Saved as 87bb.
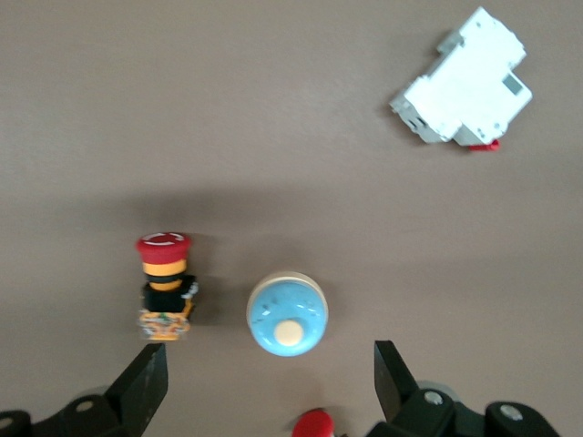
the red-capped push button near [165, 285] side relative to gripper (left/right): Left.
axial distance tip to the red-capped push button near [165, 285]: 95 mm.
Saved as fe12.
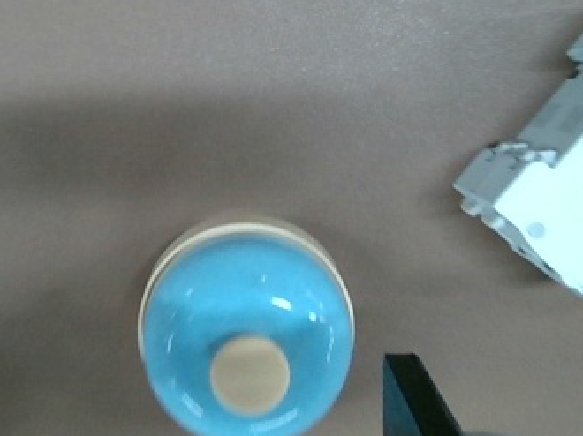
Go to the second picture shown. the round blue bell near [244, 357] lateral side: Right.
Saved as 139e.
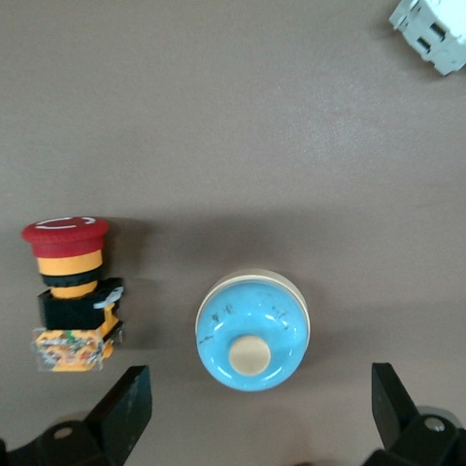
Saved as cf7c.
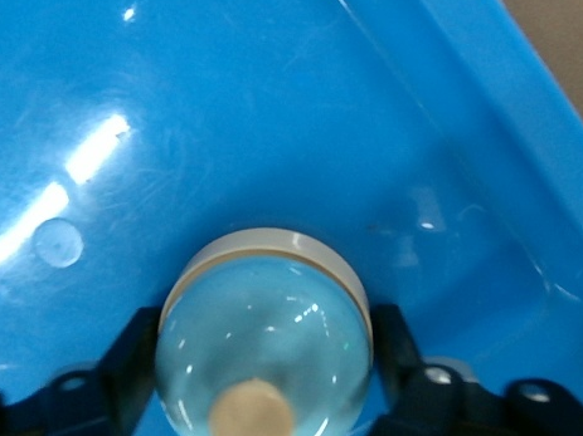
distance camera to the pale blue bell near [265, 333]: 110 mm.
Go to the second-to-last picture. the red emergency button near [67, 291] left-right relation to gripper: Left.
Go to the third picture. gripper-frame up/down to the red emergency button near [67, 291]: Up 28 mm.
